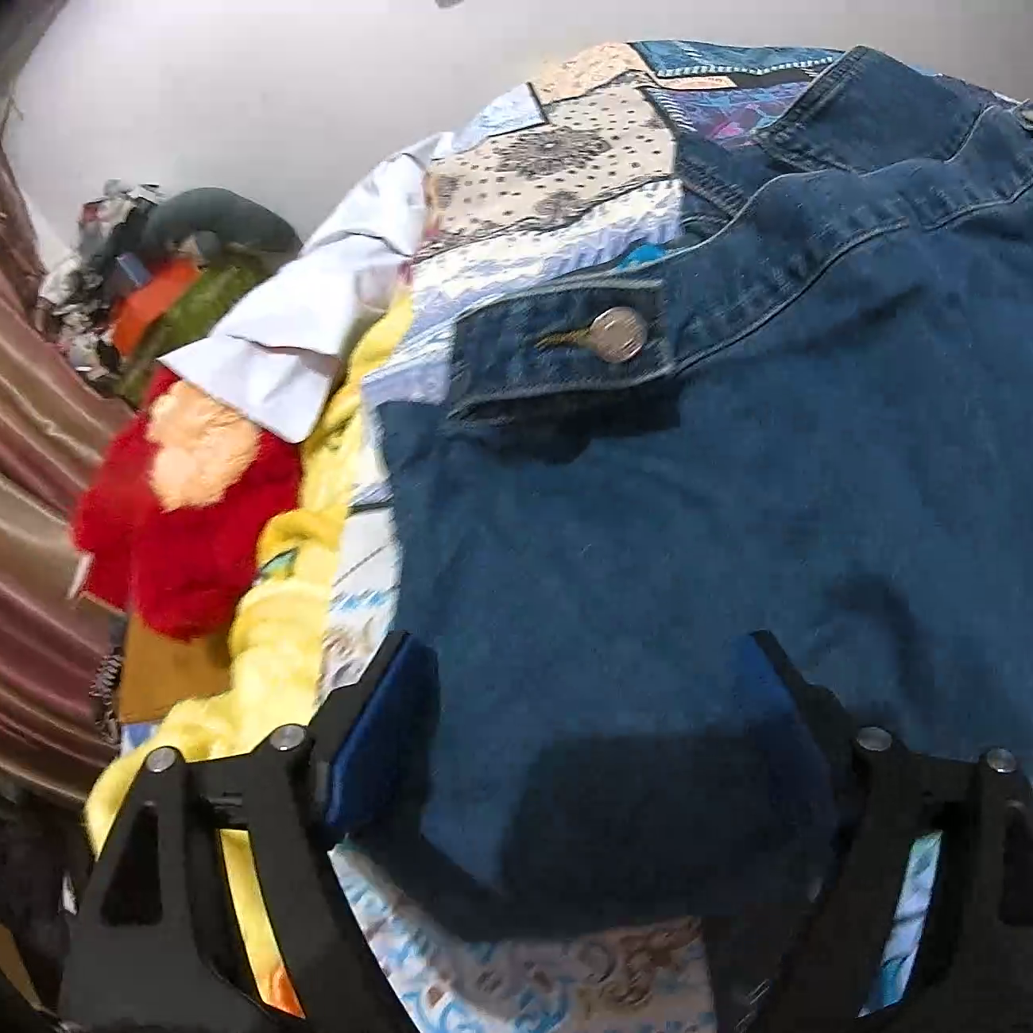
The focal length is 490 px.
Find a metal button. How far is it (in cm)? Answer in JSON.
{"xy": [616, 335], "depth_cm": 14.6}
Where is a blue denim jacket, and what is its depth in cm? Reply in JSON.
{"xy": [806, 410], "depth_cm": 14.7}
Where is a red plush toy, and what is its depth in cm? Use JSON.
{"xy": [179, 504], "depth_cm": 26.6}
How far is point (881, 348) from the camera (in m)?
0.14
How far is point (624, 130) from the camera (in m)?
0.35
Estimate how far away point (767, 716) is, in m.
0.09
